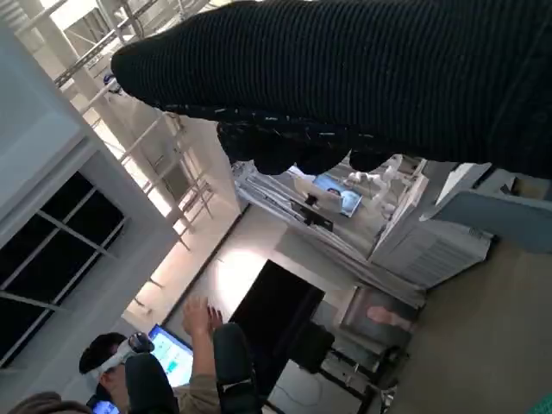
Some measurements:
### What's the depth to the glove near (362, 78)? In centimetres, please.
6.4 cm or so.

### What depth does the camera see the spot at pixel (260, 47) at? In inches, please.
The camera is 2.8 in from the spot at pixel (260, 47).

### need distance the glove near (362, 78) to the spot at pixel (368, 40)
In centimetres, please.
Approximately 0.7 cm.

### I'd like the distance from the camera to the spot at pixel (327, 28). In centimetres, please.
That's 6.5 cm.

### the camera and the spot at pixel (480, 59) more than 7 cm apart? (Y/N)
N

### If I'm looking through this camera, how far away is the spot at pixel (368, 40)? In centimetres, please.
Depth: 6.2 cm.

